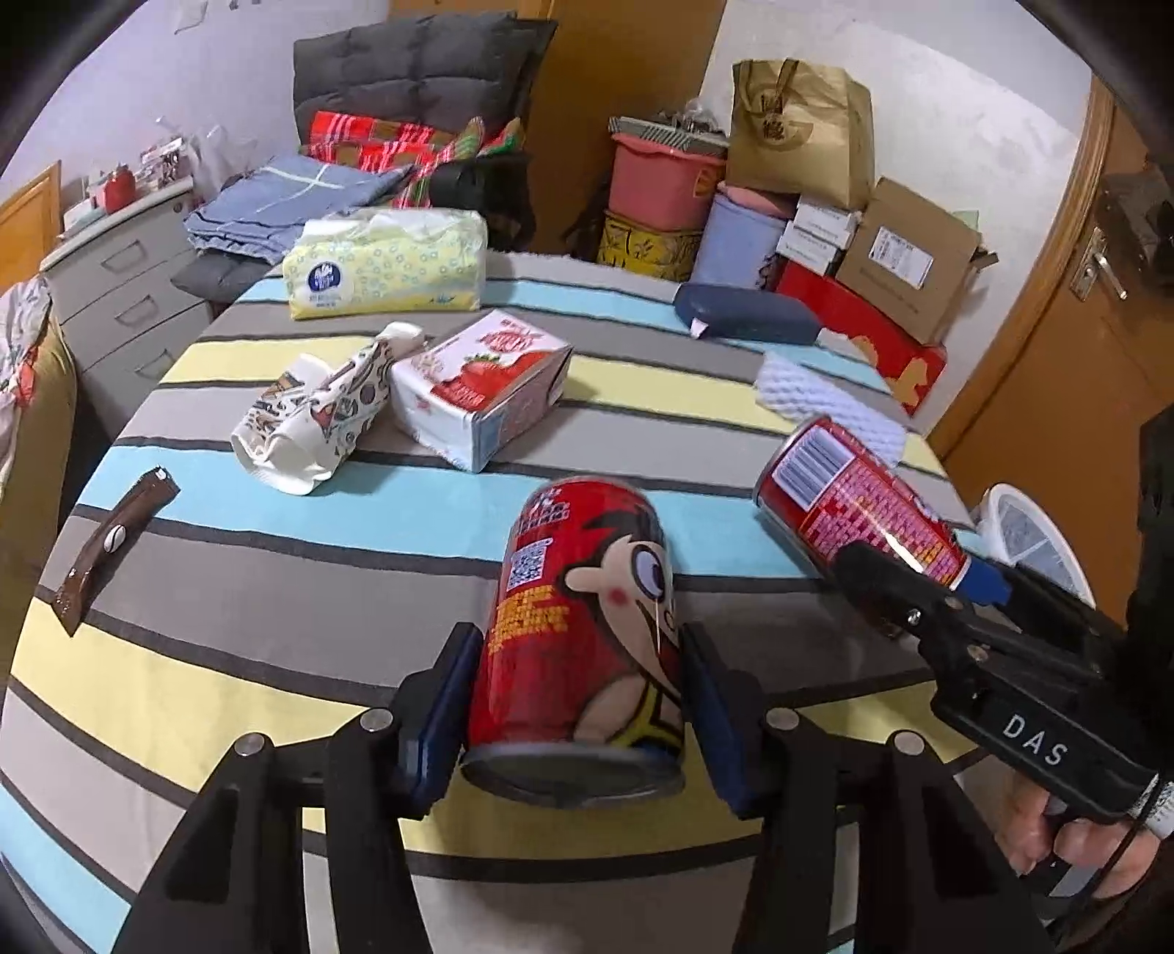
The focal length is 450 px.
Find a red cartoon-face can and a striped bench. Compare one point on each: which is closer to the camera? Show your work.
Red cartoon-face can: at (588, 624), depth ≈ 9.2 cm
Striped bench: at (221, 632), depth ≈ 11.6 cm
Depths: 9.2 < 11.6
Closer: red cartoon-face can
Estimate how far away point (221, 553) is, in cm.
13.4
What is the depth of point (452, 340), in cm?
18.7
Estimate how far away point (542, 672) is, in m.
0.084
